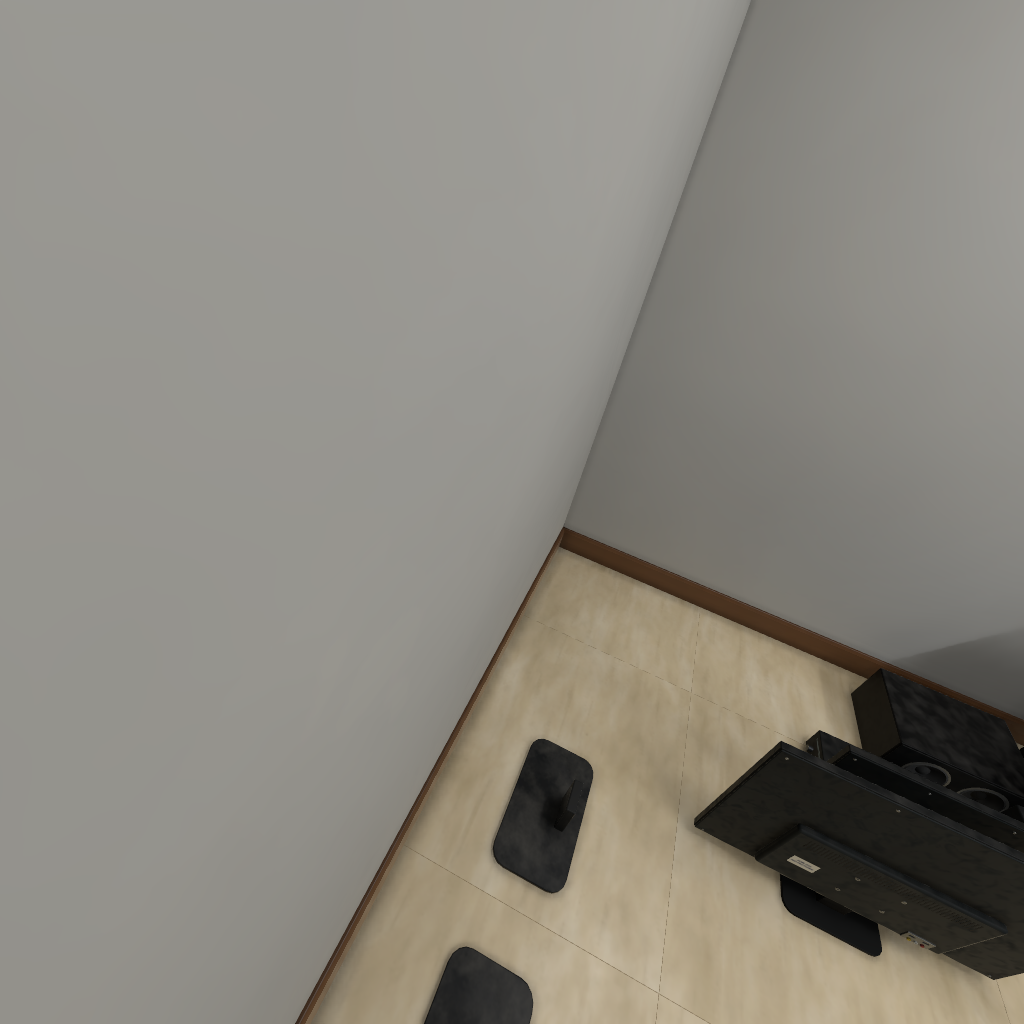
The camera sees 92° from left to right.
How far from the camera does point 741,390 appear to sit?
1525 mm

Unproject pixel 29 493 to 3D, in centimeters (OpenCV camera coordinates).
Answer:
(-13.7, -0.5, 13.8)

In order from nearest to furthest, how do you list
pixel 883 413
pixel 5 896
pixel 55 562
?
pixel 55 562
pixel 5 896
pixel 883 413

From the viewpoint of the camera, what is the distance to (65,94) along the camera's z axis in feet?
0.370

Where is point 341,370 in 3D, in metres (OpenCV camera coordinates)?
(-0.087, -0.072, 0.248)

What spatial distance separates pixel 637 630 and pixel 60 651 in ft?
5.956

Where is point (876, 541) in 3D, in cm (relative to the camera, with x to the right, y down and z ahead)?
(120.4, 9.7, 161.0)

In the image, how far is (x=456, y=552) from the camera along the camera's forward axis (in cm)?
60.1

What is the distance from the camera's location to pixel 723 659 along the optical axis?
1.801 metres

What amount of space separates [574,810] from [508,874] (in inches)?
8.32

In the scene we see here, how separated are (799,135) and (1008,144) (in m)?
0.421

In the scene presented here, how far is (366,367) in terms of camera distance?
268 mm

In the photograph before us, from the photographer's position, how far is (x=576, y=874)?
46.24 inches

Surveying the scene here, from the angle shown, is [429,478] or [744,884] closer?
[429,478]

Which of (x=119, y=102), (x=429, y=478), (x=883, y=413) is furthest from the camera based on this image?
(x=883, y=413)

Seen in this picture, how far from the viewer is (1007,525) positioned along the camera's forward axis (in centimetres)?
144.5

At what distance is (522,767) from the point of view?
52.61 inches

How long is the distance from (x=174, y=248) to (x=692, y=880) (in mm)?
1563

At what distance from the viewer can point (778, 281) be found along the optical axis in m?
1.347

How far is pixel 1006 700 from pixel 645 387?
1699mm

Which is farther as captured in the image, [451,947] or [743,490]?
[743,490]

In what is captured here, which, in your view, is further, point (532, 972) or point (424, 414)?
point (532, 972)

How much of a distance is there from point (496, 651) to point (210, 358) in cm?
141.5
